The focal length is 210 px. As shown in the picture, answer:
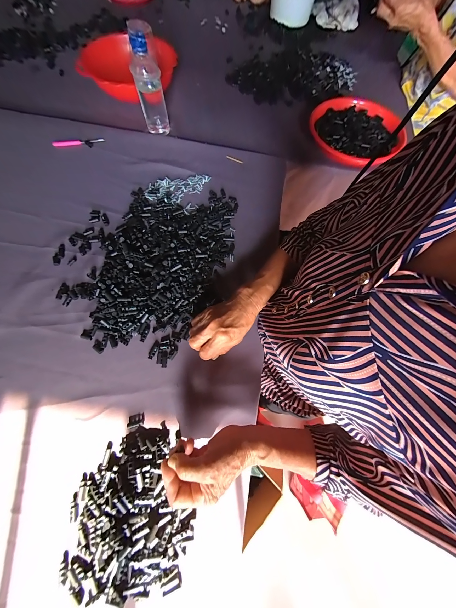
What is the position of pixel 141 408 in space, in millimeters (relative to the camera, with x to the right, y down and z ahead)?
(-140, 169, 337)

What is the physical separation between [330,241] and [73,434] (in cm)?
46.3

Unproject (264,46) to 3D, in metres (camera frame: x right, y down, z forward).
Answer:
(0.134, -0.938, 0.756)

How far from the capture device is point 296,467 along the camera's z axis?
0.878 feet

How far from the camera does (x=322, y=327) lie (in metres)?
0.220

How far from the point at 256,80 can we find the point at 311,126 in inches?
10.46

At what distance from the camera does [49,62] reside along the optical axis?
65.7cm

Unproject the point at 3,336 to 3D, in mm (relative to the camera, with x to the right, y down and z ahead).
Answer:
(-389, 56, 361)

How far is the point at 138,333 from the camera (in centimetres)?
37.0

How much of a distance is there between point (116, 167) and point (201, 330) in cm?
47.9

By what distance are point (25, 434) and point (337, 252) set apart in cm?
51.0

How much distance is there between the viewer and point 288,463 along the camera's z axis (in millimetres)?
265

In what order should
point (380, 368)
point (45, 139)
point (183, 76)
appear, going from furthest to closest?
point (183, 76)
point (45, 139)
point (380, 368)

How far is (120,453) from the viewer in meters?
0.311

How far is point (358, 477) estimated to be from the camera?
0.234 metres

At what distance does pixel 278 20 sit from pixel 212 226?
98.4 centimetres

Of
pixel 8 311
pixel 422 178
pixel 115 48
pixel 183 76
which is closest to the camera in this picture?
pixel 422 178

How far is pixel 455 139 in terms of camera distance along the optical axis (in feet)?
0.571

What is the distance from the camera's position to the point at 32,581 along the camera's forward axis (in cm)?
26.5

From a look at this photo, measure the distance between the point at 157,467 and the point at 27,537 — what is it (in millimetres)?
188

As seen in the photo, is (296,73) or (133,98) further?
(296,73)

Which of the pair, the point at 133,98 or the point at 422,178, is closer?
the point at 422,178
